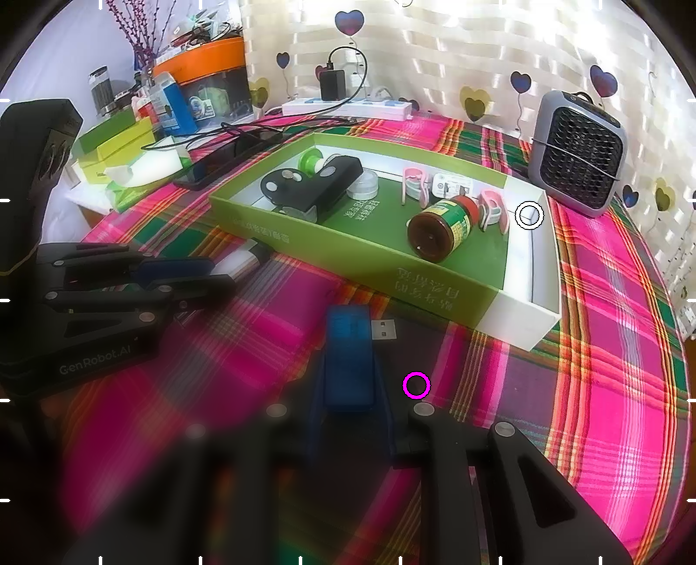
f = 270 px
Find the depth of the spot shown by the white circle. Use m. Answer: 0.195 metres
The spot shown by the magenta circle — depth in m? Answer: 0.120 metres
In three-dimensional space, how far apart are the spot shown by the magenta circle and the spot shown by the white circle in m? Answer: 0.190 metres
